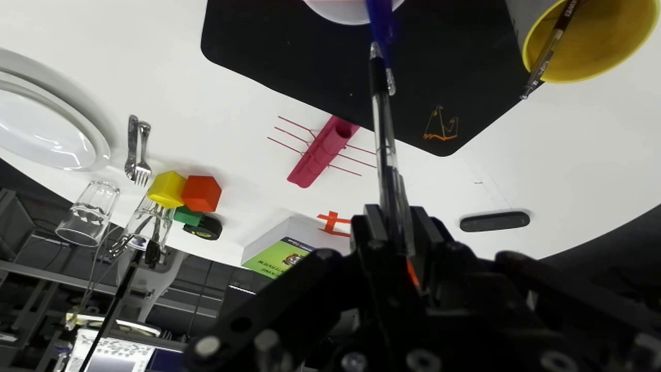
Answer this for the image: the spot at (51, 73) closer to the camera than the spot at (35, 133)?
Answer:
Yes
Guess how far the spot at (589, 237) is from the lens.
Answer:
27.2 inches
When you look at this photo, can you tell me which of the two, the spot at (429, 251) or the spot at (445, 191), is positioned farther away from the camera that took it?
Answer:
The spot at (445, 191)
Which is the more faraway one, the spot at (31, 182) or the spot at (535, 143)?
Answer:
The spot at (31, 182)
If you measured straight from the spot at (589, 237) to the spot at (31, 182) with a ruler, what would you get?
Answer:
118.3 inches
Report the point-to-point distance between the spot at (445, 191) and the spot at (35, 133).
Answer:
27.0 inches
